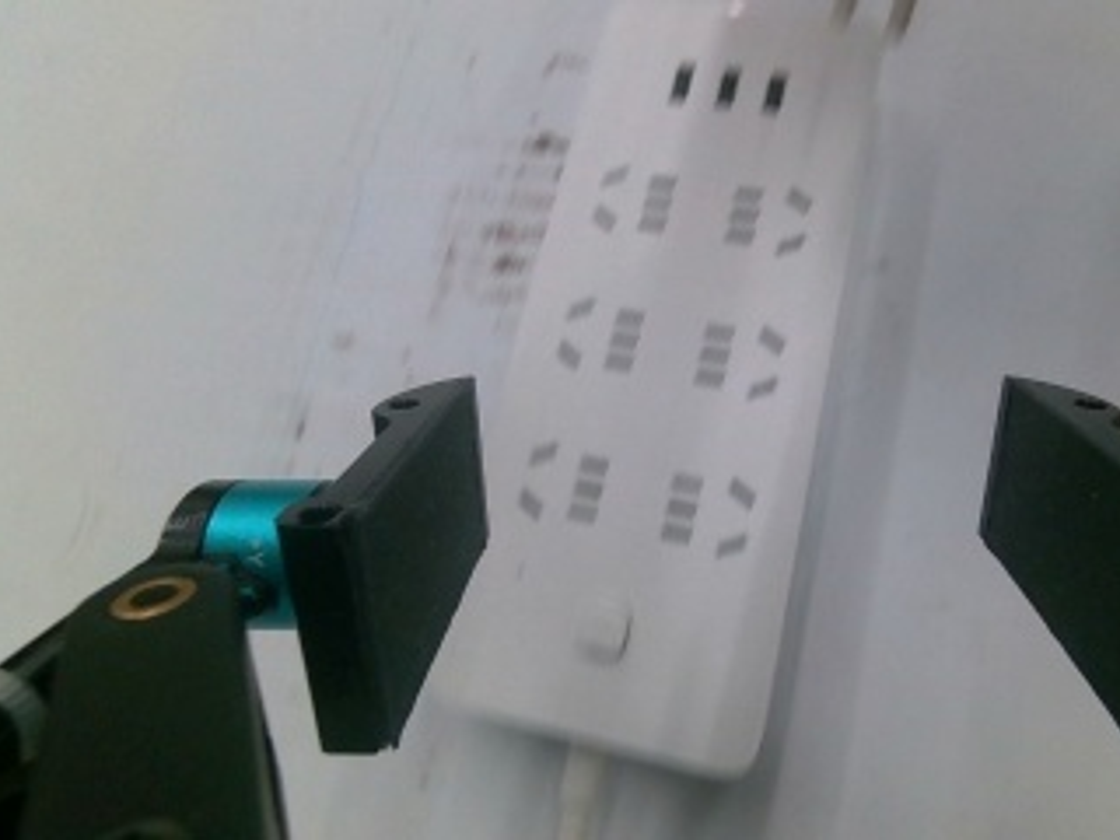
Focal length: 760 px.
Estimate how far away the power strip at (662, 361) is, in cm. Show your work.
Real span ≈ 8.4 cm
Edge pixels: (518, 332), (820, 394)
Span in the image = √((820 - 518)² + (394 - 332)²) = 308 px
Depth = focal length · real span / span in the image = 760 · 8.4 / 308 = 20.7 cm
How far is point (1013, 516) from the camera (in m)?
0.11
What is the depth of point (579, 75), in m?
0.26
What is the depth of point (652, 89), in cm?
22.6
